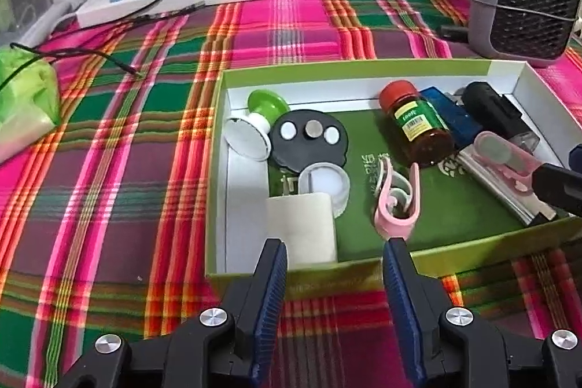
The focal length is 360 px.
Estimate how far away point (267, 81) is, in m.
0.236
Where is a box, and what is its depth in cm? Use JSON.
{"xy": [331, 85], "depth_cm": 24.7}
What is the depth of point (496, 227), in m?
0.190
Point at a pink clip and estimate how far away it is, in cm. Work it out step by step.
Pixel: (391, 198)
Opposite edges: (377, 196), (420, 201)
Size in the image = sqrt((420 - 377)^2 + (201 - 196)^2) = 43 px
Physical size: about 2.3 cm
Distance = focal length * physical size / size in the image = 360 * 2.3 / 43 = 19.3 cm
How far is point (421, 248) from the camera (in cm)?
18.0
